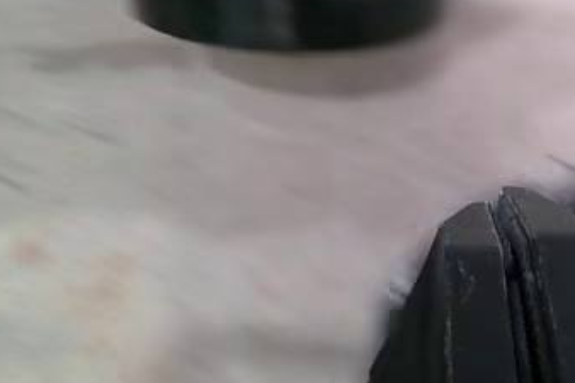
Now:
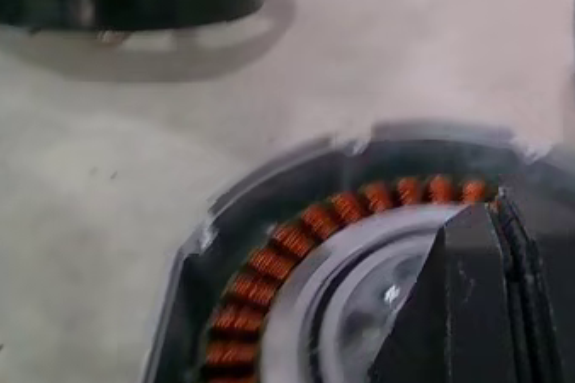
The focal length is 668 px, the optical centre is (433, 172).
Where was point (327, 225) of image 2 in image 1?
hidden
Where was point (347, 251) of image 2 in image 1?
hidden
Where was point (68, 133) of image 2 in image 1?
[261, 147]
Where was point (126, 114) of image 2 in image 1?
[313, 129]
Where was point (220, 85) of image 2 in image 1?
[402, 100]
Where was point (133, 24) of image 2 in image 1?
[327, 45]
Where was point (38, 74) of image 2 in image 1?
[232, 83]
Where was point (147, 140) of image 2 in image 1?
[333, 157]
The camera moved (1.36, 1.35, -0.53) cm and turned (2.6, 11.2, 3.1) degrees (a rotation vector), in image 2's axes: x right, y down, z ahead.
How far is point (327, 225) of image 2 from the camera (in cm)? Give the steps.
In image 1: hidden, so can't triangulate
Depth ≈ 11.9 cm
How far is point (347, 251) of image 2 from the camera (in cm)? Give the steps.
In image 1: hidden, so can't triangulate
Depth ≈ 11.4 cm
